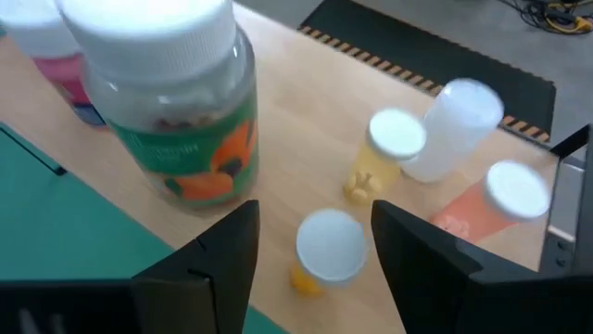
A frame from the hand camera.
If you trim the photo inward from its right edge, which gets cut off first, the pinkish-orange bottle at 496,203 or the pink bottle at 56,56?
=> the pinkish-orange bottle
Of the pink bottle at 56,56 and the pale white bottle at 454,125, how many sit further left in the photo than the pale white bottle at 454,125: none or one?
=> one
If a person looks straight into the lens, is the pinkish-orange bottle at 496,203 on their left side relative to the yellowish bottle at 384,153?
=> yes
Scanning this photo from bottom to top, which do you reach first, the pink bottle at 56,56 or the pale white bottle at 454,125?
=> the pale white bottle
